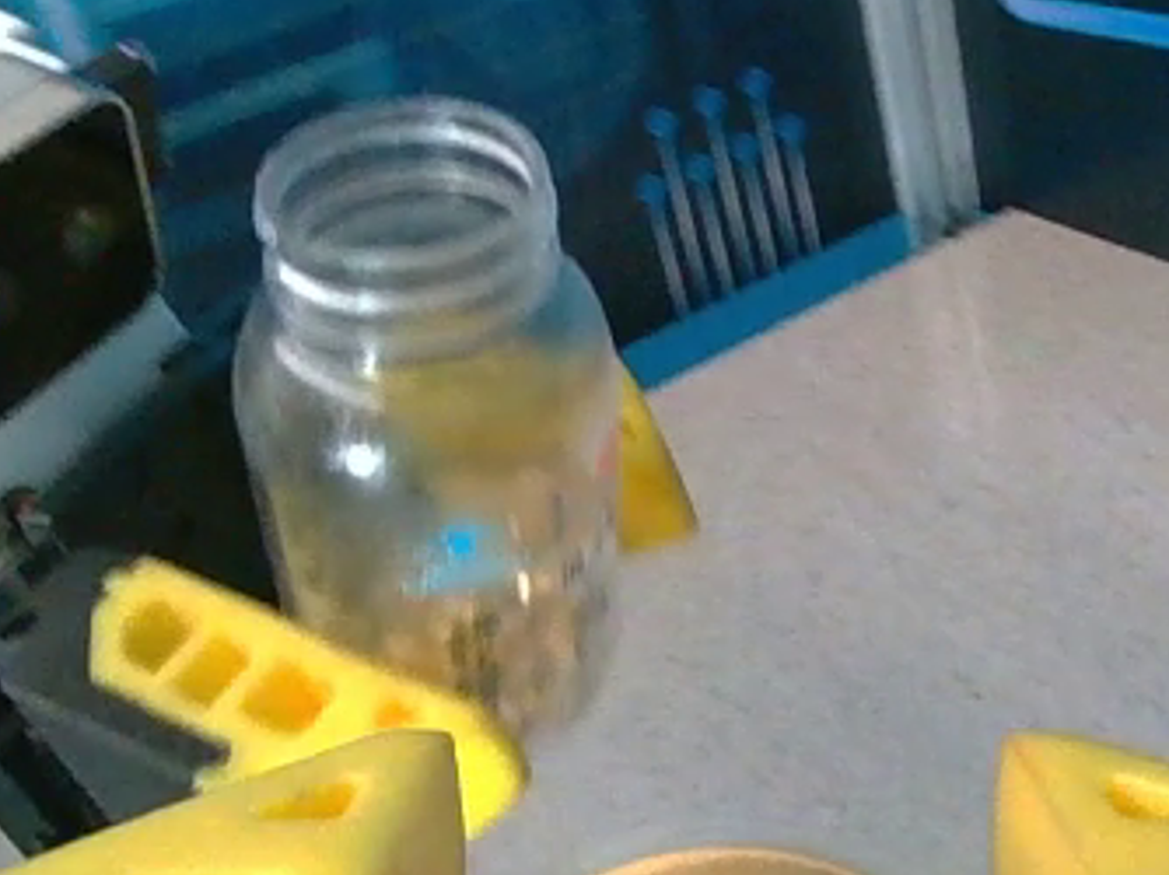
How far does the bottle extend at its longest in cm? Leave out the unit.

7.7

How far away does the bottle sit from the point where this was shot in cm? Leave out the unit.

16.3

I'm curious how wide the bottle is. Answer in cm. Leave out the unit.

4.9

